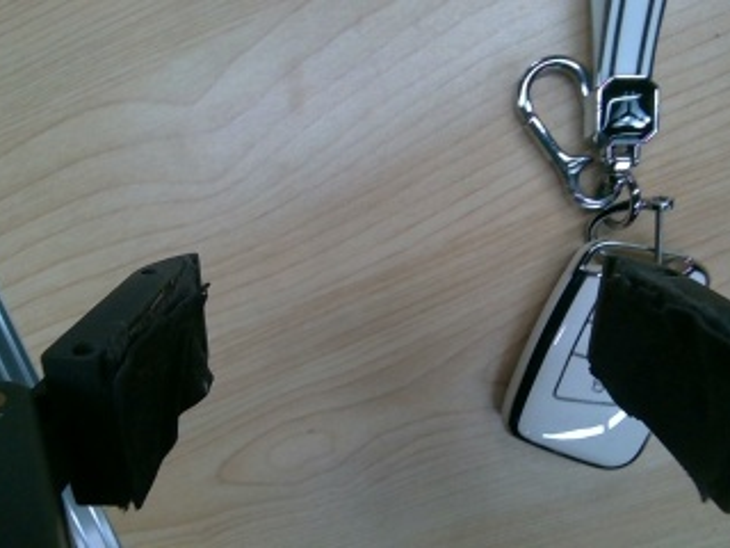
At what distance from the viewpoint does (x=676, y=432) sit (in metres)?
0.081

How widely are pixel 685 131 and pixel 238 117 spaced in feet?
0.437

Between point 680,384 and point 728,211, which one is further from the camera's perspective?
point 728,211

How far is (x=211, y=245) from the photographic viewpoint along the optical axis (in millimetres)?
161

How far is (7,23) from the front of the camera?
15.5 cm

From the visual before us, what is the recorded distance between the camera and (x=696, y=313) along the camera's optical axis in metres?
0.077

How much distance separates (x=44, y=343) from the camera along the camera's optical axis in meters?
0.170

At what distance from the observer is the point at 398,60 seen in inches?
5.84

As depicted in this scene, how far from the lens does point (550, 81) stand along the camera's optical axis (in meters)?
0.146

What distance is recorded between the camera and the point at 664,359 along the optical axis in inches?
3.27

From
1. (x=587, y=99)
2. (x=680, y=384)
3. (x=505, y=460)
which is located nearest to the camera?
(x=680, y=384)

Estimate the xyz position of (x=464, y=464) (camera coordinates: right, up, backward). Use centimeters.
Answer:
(3.3, -6.4, -16.6)

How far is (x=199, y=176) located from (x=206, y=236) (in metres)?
0.019

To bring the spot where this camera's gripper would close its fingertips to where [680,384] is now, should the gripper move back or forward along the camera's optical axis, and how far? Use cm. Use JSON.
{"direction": "back", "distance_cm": 3.4}

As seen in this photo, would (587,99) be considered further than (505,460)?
No

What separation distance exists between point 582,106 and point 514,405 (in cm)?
9.1

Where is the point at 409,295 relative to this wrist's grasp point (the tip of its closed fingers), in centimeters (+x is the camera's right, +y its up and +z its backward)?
(0.8, 0.1, -4.5)

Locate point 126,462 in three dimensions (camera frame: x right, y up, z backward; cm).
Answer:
(-3.3, -2.6, -6.7)

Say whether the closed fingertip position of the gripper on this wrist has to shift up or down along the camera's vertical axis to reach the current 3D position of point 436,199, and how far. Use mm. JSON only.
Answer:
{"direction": "up", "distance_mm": 30}

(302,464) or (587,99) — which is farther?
(302,464)

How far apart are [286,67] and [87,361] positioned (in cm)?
11.6

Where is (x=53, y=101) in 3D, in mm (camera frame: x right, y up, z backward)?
(-102, 56, -157)

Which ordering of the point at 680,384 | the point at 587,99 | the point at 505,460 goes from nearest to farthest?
the point at 680,384 < the point at 587,99 < the point at 505,460

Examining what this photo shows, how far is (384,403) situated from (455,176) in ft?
0.251

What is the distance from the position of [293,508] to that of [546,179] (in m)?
0.138

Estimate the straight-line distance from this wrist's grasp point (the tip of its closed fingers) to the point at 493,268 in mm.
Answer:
55

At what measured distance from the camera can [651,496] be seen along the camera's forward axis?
0.537 ft
